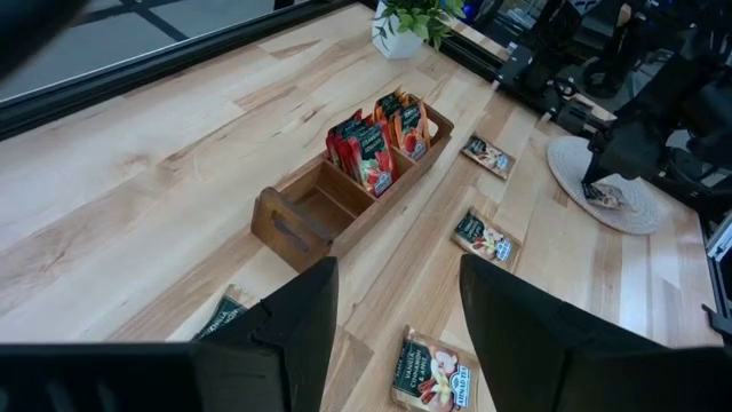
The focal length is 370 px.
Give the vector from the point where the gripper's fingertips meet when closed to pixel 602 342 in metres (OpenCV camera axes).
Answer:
(0.027, 0.002, -0.051)

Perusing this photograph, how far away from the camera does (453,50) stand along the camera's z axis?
0.689 m

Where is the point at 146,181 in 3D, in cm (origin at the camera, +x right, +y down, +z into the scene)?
(-20.0, -2.6, 33.2)

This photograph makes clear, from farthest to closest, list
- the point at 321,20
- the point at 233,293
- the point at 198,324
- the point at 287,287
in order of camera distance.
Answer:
the point at 321,20 > the point at 233,293 > the point at 198,324 > the point at 287,287

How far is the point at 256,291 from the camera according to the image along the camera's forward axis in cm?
30.4

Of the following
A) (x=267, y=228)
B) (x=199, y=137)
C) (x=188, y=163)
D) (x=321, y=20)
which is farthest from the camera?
(x=321, y=20)

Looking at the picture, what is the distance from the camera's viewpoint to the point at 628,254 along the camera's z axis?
0.500m

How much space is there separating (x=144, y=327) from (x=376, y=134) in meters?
0.254

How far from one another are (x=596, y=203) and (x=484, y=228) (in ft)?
0.747

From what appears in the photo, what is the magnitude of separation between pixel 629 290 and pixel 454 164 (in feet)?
0.878

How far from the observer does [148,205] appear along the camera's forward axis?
0.318 meters

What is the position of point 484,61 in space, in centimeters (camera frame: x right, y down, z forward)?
(22.2, -28.5, 70.8)

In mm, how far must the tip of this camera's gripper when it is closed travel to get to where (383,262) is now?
255

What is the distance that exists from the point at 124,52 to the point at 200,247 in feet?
5.766

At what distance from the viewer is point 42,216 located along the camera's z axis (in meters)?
0.284

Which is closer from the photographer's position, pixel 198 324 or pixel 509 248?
pixel 198 324

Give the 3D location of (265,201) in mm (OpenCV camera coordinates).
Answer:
(-82, -6, 295)

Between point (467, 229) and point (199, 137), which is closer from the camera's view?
point (199, 137)

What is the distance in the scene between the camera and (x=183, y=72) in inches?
16.97

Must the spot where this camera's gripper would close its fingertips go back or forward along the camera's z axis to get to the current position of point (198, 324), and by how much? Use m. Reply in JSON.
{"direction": "forward", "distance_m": 0.165}

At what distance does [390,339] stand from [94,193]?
27.9 centimetres

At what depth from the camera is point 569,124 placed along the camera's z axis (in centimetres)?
66.3

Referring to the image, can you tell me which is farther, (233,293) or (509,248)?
(509,248)

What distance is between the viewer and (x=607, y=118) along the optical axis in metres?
0.725

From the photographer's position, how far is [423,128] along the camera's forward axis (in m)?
0.434

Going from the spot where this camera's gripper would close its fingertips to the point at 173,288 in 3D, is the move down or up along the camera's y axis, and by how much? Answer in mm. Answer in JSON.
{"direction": "down", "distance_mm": 42}

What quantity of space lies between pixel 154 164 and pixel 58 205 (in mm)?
81
